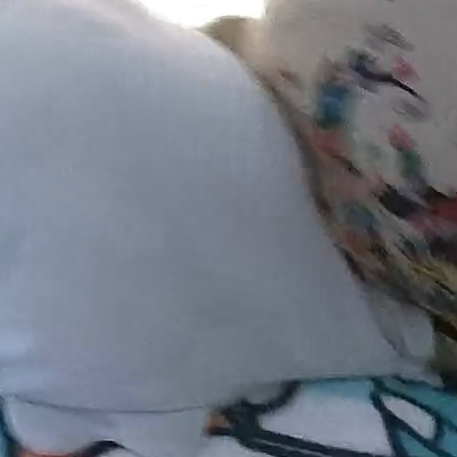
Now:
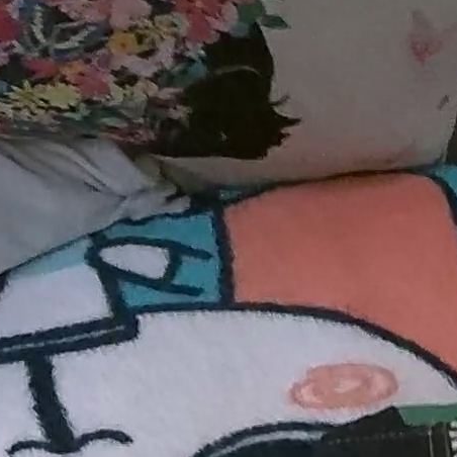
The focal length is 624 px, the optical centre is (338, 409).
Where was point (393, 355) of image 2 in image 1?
out of view
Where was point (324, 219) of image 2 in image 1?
out of view
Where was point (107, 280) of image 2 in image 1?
[389, 424]
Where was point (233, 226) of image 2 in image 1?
out of view
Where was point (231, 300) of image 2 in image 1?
out of view
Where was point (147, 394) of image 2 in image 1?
out of view
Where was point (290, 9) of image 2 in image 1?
out of view
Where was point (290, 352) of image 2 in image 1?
out of view
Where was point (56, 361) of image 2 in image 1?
out of view
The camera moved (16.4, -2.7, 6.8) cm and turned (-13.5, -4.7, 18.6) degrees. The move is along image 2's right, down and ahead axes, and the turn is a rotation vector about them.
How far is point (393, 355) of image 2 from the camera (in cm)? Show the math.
In image 1: out of view, so can't triangulate
Depth ~ 29.1 cm
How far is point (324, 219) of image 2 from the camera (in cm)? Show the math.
In image 1: out of view, so can't triangulate
Depth ~ 33.1 cm
